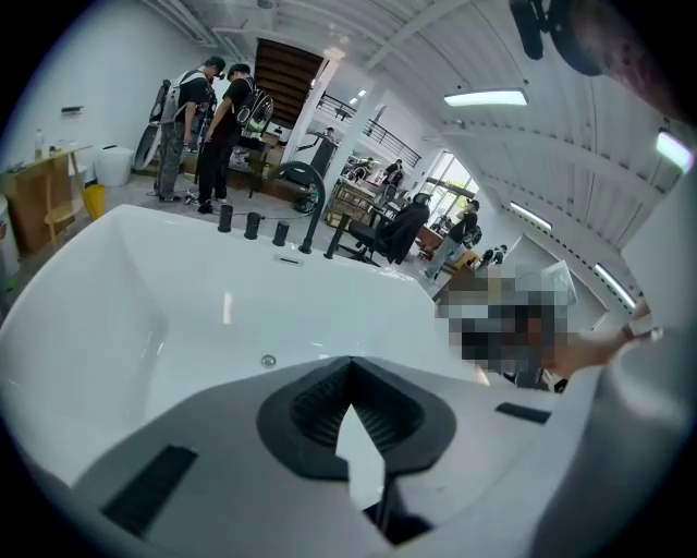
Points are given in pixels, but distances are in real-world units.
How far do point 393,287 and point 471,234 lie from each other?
2.23 meters

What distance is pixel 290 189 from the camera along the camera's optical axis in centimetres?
227.1

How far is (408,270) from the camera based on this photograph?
2564 millimetres

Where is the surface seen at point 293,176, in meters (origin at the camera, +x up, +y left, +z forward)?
(1.768, 0.952, 2.459)

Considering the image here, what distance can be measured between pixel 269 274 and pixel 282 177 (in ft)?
8.60

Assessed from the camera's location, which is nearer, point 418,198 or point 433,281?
point 418,198

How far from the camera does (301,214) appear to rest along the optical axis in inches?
87.79

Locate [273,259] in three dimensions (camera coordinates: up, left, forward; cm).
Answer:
(6.2, 24.7, 50.8)

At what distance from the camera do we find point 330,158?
2.43 meters

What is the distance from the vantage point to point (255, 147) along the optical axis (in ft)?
5.01

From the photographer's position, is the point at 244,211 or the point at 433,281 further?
the point at 433,281

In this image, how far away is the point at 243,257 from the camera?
46.9 cm

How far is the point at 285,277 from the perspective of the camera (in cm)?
51.9

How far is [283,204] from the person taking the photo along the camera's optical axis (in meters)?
2.22

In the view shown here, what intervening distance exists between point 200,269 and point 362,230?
1.34 m

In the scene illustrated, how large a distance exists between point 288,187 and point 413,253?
2433 millimetres

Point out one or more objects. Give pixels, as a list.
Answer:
- faucet (317, 208)

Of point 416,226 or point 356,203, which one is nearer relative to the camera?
point 416,226
